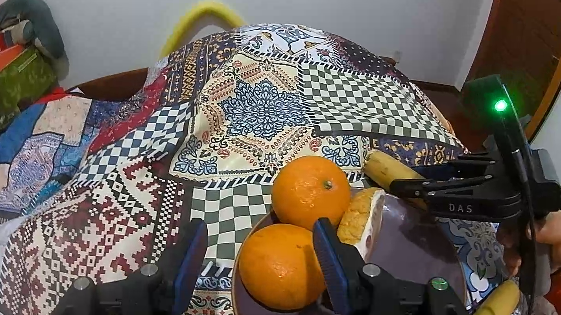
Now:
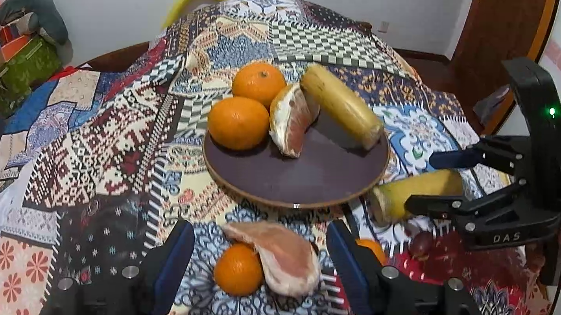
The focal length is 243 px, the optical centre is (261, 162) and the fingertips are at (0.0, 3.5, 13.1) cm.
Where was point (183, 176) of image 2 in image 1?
out of view
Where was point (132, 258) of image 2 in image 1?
out of view
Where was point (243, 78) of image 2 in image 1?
[292, 186]
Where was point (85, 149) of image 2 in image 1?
[60, 263]
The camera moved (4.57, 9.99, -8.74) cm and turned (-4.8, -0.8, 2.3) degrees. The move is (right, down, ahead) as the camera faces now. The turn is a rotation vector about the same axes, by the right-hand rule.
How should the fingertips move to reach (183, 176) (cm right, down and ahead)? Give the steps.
Same point in image 1: out of view, so can't triangulate
Depth ~ 22.8 cm
Right of the camera ~ -7.6 cm
Down from the camera ~ 1.4 cm
From the fingertips = (right, down, depth) - fingertips = (-7.6, 1.4, 22.8) - (0.0, 3.5, 13.1) = (-7.6, -2.1, 9.7) cm
Would closing now pinch that exact spot? no
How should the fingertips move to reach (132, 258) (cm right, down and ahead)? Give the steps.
Same point in image 1: out of view, so can't triangulate
Depth ~ 16.0 cm
Right of the camera ~ -10.2 cm
Down from the camera ~ 7.6 cm
From the fingertips = (right, down, depth) - fingertips = (-10.2, 7.6, 16.0) - (0.0, 3.5, 13.1) = (-10.2, 4.1, 2.9) cm
Would closing now pinch that exact spot? no
